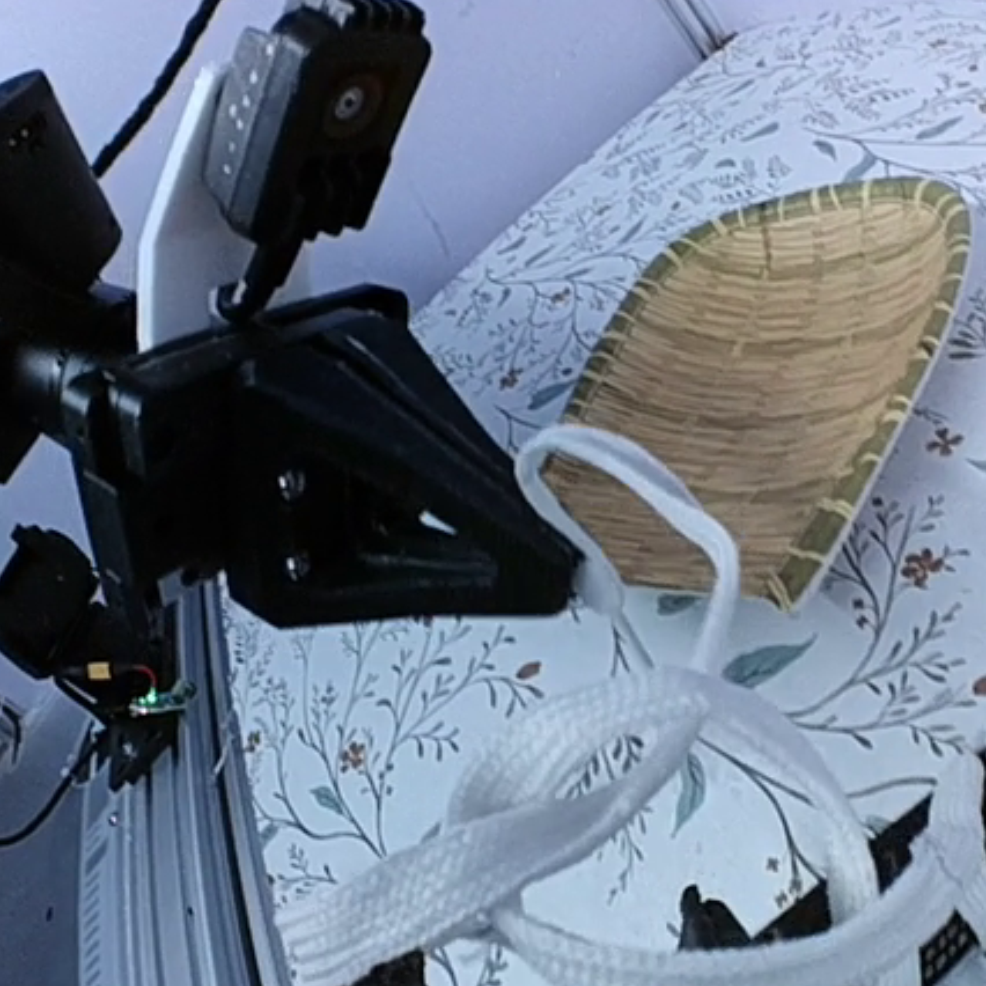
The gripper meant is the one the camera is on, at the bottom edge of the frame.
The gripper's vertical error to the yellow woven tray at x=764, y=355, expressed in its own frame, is 21 mm up.
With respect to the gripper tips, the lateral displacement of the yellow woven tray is 94 mm right.
